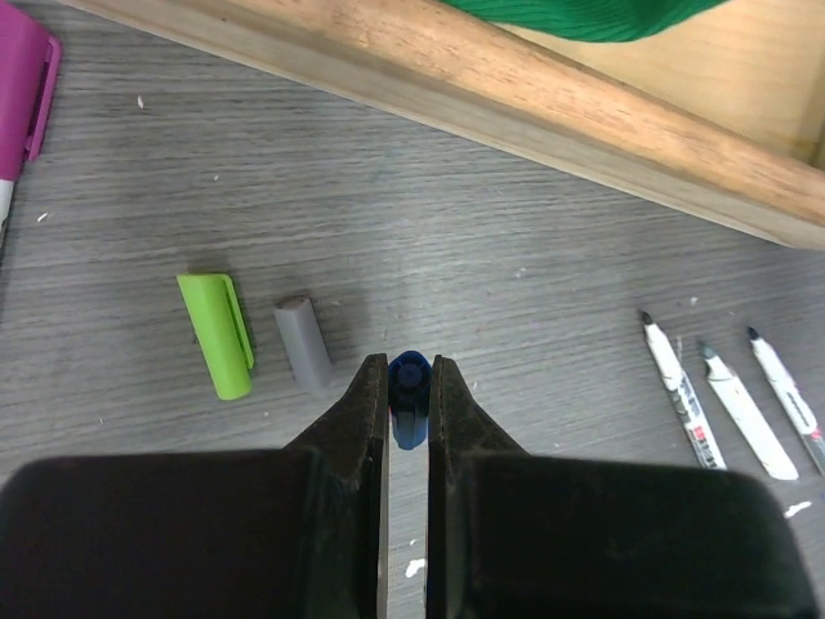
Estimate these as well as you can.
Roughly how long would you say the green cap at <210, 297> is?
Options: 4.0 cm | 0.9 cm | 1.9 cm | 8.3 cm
4.0 cm
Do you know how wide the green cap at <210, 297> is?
1.4 cm.
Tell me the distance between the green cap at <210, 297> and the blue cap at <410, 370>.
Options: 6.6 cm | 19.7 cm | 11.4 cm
6.6 cm
